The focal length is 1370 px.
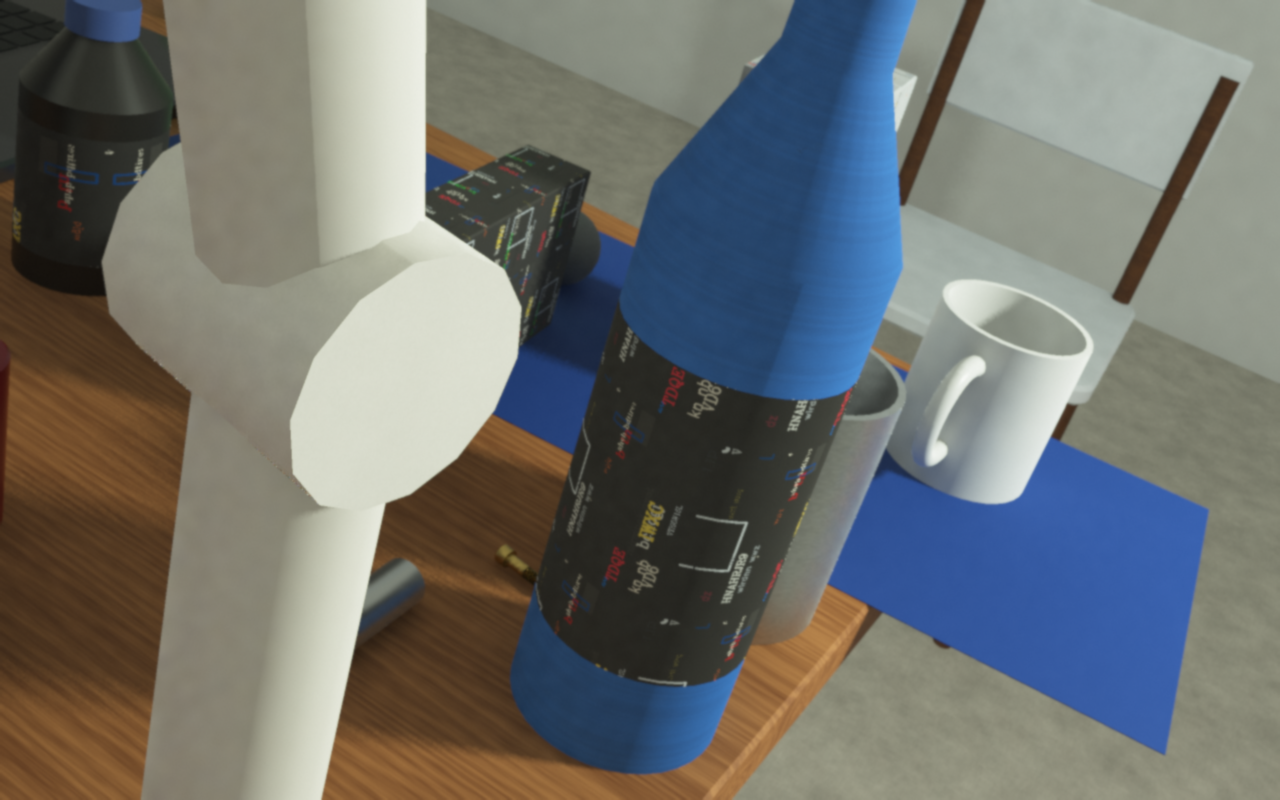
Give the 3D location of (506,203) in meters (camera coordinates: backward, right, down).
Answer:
(-0.607, -0.059, -0.087)

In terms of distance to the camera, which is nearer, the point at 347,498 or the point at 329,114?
the point at 329,114

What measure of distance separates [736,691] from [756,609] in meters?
0.079

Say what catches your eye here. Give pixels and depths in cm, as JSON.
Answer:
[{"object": "bottle", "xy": [83, 143], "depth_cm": 57.9}, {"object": "mug", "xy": [987, 389], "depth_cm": 64.5}]

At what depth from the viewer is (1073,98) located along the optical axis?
2.047 metres

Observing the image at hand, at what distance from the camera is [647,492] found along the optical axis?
405 mm

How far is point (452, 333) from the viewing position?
0.806 ft

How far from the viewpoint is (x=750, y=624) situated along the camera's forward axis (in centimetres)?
44.2

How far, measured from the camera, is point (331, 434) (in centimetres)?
23.5

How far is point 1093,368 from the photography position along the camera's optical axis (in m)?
1.858

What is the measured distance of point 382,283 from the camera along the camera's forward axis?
22.5 cm

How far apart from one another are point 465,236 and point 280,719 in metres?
0.311

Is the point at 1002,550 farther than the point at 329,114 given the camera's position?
Yes

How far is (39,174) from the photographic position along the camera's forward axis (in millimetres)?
588

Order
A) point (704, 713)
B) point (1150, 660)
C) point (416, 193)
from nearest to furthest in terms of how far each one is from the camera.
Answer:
point (416, 193), point (704, 713), point (1150, 660)

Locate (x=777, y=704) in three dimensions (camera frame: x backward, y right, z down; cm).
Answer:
(-50.7, 5.1, 11.2)

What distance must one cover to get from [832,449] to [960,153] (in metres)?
3.130

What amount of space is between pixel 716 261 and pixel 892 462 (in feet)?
1.118
